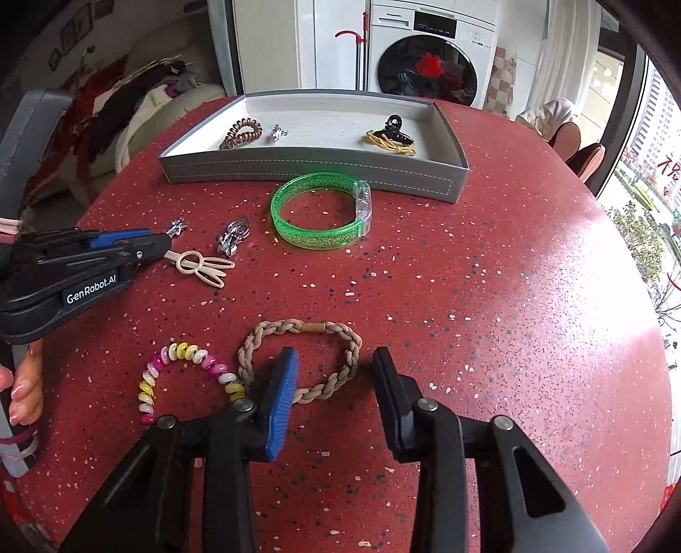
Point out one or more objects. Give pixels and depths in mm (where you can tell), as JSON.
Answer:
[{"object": "tan braided hair tie", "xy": [298, 326]}, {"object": "green bangle", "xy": [298, 240]}, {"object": "silver heart clip", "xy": [232, 236], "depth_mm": 171}, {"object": "cream hair clip", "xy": [200, 266], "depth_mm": 158}, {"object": "pink-and-yellow coil tie", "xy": [183, 351]}]

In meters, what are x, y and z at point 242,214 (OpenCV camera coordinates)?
(-0.071, -0.060, 0.191)

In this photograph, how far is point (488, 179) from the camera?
0.227 metres

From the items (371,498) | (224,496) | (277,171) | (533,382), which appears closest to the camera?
(224,496)

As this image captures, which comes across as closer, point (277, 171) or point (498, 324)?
point (498, 324)

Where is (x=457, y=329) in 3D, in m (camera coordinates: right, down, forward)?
(0.071, 0.022, 0.137)

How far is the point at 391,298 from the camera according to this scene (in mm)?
149

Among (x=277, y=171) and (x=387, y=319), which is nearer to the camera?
(x=387, y=319)

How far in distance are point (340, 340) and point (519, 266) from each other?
14.8 cm

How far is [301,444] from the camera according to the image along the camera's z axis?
10.6cm

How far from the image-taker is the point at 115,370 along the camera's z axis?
12.0 cm

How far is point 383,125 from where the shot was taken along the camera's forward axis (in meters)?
0.285

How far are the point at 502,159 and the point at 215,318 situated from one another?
0.368 m

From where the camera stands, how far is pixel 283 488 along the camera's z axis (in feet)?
0.308

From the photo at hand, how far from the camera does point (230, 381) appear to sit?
118 mm

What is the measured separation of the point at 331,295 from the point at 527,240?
177mm

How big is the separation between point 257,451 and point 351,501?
64mm

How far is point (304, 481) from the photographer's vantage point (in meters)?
0.096
